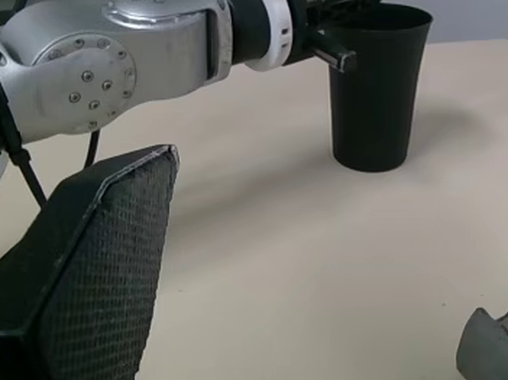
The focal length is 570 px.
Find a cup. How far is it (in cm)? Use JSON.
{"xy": [372, 96], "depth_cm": 39.7}
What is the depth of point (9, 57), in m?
0.248
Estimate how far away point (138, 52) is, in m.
0.276
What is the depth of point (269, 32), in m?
0.326
